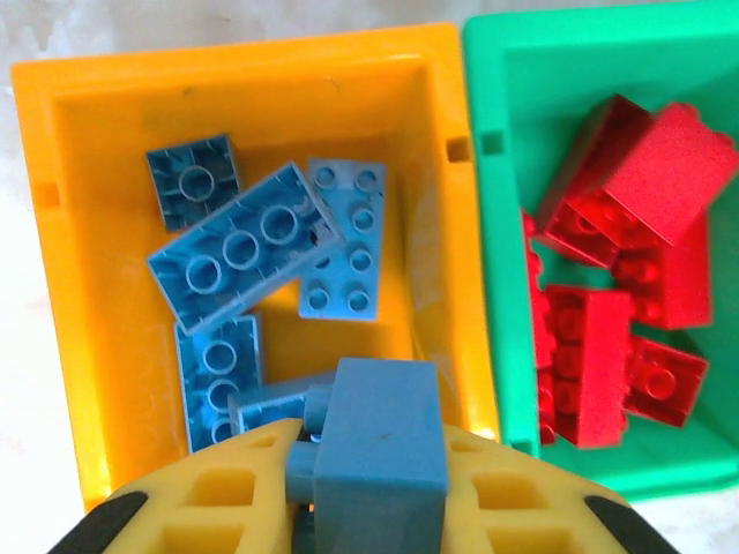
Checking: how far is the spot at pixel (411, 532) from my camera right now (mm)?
62mm

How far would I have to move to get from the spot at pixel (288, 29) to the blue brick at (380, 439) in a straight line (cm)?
18.6cm

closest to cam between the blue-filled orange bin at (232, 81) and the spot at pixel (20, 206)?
the blue-filled orange bin at (232, 81)

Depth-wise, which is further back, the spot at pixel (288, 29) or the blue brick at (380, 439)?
the spot at pixel (288, 29)

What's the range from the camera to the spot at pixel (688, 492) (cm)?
18.2cm

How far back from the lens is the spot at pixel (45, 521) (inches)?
8.1in

